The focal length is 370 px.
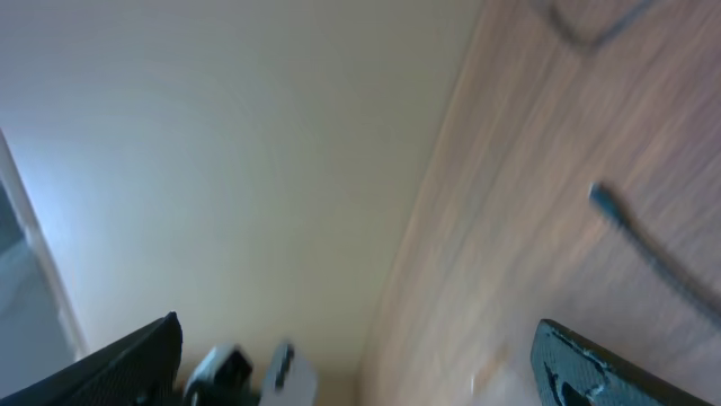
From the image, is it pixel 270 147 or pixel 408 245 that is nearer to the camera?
pixel 270 147

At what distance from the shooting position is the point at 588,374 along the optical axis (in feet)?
0.236

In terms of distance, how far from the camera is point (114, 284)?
832mm

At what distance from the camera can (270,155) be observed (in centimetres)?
63.9

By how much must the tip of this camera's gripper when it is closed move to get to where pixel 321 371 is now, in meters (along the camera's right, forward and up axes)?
(-0.103, 0.975, -0.461)

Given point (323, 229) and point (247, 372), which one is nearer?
point (247, 372)

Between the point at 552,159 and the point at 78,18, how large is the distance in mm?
626

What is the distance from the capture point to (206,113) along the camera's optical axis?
59.1 cm

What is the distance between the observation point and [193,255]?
2.564 ft

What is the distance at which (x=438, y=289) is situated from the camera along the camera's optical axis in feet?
1.734

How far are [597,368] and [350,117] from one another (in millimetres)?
562

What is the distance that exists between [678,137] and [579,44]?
0.129 meters

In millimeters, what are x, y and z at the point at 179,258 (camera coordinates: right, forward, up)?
(-384, 788, -122)

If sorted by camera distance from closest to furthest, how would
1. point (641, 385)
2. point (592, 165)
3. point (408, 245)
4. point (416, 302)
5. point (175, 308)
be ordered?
1. point (641, 385)
2. point (592, 165)
3. point (416, 302)
4. point (408, 245)
5. point (175, 308)

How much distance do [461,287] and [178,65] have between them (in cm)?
51.2

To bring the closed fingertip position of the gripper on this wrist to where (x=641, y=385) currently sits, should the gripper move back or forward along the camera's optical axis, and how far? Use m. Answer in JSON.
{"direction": "back", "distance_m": 0.034}

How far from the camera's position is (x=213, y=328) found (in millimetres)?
938

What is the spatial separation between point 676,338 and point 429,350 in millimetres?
373

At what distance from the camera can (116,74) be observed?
551 mm

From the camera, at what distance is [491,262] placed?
387 mm

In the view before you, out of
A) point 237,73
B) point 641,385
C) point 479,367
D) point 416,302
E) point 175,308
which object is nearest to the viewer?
point 641,385

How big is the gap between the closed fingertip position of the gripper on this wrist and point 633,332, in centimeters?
20.3

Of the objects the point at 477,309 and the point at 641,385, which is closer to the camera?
the point at 641,385

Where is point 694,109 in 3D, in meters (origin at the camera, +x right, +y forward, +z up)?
(0.181, 0.194, 0.050)

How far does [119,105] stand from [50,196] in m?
0.266

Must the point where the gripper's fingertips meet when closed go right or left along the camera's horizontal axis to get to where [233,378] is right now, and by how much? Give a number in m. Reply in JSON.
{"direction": "left", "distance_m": 0.132}

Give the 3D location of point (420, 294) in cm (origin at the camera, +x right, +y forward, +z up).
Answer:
(10.6, 60.6, -15.3)
